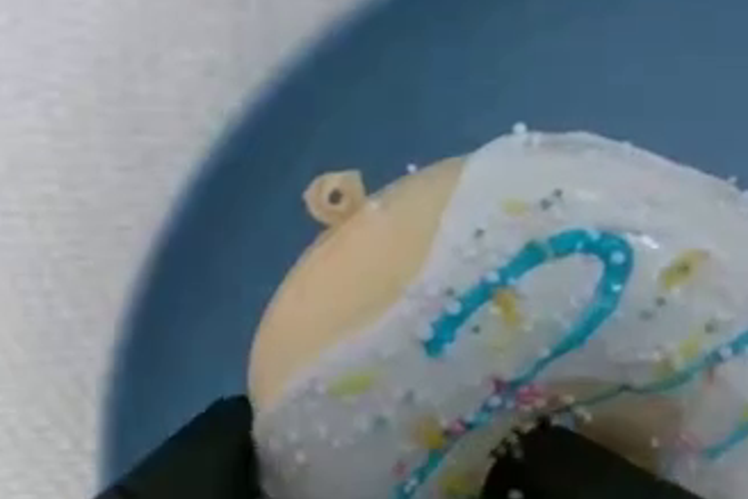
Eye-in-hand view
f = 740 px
Operator: Say how far the tool tip is from the white-iced donut near (x=578, y=367). No need to be exact. Reply in plain English.
Robot: Looks like 38 millimeters.
